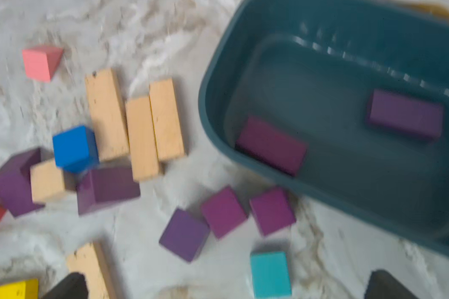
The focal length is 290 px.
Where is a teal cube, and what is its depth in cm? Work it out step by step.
Location: (269, 264)
Endpoints: (252, 277), (288, 273)
Size in pixels = √((288 − 252)² + (277 − 273)²) = 36 px
Physical size ≈ 2.8 cm
Distance = focal length × physical size ÷ size in pixels = 290 × 2.8 ÷ 36 = 22.6 cm
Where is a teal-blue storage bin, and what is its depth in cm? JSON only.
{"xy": [318, 44], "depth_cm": 29.4}
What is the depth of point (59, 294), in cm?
8.2
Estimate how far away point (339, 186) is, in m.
0.251
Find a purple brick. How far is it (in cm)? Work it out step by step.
Location: (221, 209)
Endpoints: (207, 223), (238, 202)
Size in pixels = √((238 − 207)² + (223 − 202)²) = 37 px
Physical size ≈ 2.9 cm
Distance = focal length × physical size ÷ size in pixels = 290 × 2.9 ÷ 37 = 22.7 cm
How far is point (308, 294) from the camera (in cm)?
23.0
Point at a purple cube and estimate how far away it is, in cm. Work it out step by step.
Location: (264, 142)
Endpoints: (241, 130), (302, 162)
Size in pixels = √((302 − 241)² + (162 − 130)²) = 69 px
Physical size ≈ 5.8 cm
Distance = focal length × physical size ÷ size in pixels = 290 × 5.8 ÷ 69 = 24.4 cm
